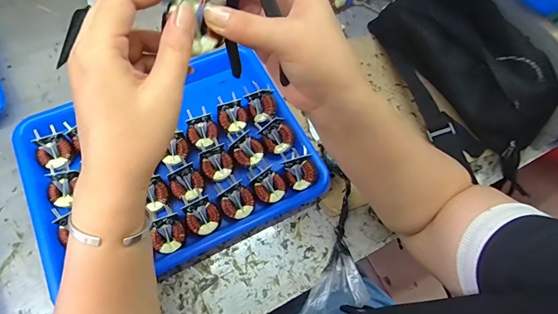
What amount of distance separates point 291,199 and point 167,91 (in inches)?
9.93

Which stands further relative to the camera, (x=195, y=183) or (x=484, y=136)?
(x=484, y=136)

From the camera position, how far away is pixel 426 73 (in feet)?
1.689

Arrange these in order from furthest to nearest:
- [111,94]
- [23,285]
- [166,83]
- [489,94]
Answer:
[489,94] > [23,285] > [166,83] > [111,94]

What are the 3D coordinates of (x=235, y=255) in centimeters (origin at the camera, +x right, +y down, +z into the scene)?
(-5.2, 11.6, 39.8)

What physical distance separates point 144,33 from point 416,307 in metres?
0.310

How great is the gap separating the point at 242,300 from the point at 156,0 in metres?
0.316

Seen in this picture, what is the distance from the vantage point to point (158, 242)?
37.2cm

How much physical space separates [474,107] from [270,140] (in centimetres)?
27.9

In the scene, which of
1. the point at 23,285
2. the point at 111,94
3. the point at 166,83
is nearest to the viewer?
the point at 111,94

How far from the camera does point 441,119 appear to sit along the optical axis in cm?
47.9

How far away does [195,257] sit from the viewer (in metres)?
0.393

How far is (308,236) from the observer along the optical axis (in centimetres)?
41.8

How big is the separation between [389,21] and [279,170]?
1.002ft

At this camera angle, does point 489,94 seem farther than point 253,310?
Yes

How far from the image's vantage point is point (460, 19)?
463 millimetres

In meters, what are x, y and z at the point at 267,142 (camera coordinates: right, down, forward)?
(-0.016, -0.019, 0.439)

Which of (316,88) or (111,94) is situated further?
(316,88)

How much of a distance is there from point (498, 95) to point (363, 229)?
23.9 cm

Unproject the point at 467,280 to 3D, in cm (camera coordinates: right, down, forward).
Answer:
(15.7, 10.3, 29.7)

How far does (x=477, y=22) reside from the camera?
457 millimetres

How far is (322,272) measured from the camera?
39.8cm

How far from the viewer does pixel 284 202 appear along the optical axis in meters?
0.420
